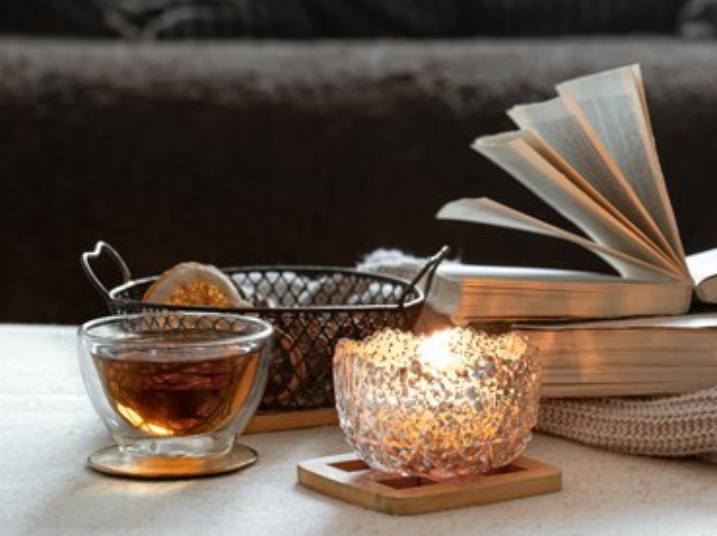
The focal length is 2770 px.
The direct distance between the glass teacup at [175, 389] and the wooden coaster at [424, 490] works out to 14 cm.
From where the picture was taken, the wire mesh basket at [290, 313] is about 152 cm away.
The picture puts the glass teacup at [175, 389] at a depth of 140 cm.
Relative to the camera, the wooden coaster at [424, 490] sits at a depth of 137 cm.
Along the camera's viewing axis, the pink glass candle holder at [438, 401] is 138 cm out.
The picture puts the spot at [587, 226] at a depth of 159 cm.
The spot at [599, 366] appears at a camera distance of 150 cm.
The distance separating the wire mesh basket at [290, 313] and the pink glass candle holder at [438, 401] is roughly 17 cm.
